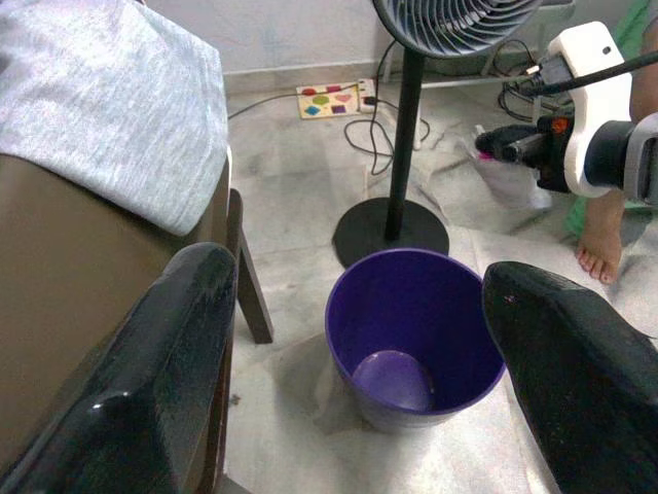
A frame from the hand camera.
direct distance the coloured shape board located at (329,99)–the spot at (379,219):
57 cm
dist the spot at (272,338) to the spot at (156,205):
69 cm
the spot at (360,79) camera depth:
151 cm
straight-line distance the spot at (546,382) to the spot at (360,79):
156 cm
distance from camera to the coloured shape board located at (329,99):
144 cm
camera range to the spot at (441,430):
80 cm
